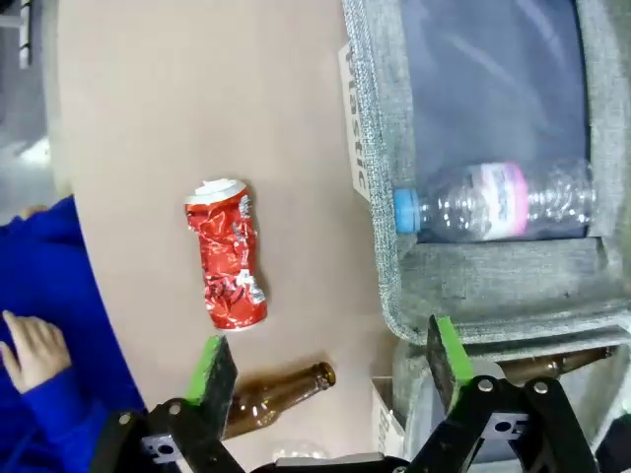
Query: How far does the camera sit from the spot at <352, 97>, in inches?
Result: 9.2 inches
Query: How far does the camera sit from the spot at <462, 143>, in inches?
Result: 10.2 inches
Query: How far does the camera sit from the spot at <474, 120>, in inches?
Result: 9.9 inches
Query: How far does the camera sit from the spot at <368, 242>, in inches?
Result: 12.0 inches
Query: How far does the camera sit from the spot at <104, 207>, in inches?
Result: 13.3 inches
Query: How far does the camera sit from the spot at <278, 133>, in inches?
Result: 11.3 inches
